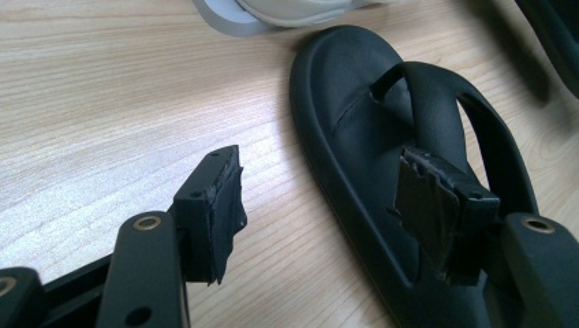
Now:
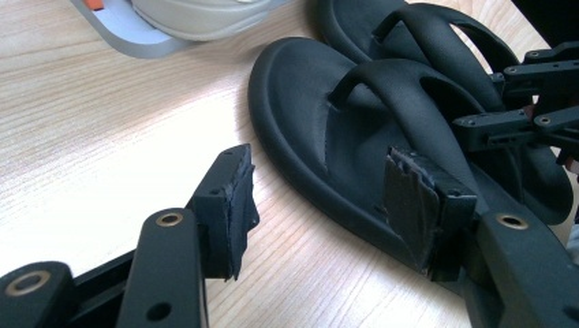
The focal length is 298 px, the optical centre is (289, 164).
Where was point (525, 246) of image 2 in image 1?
on the gripper
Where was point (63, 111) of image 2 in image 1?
[160, 67]
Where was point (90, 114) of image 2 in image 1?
[181, 73]
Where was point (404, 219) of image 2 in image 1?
on the gripper
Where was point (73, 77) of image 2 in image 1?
[171, 40]
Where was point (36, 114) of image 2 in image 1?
[139, 65]
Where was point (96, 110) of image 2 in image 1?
[185, 70]
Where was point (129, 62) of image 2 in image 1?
[217, 36]
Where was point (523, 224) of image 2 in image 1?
on the gripper
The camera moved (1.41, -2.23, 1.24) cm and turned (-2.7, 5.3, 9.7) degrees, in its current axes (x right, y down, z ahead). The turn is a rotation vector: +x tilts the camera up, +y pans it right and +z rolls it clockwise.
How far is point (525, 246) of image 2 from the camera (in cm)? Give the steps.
Match in image 1: it moves with the camera, so can't triangulate
Estimated depth ≈ 6.0 cm
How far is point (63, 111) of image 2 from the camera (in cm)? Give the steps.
Match in image 1: (160, 67)
Lens distortion: small
Without the rotation = (160, 67) rotated by (2.7, -5.3, -9.7) degrees = (107, 73)
Parallax in x = 107 - 63 = 44 px
Pixels from centre = 107 - 289 = -182 px
Depth = (focal length * move right - pixels from centre * move ahead) / parallax = (298 * 1.41 - (-182) * 1.24) / 44 = (420.18 - (-225.68)) / 44 = 645.86 / 44 = 14.7 cm
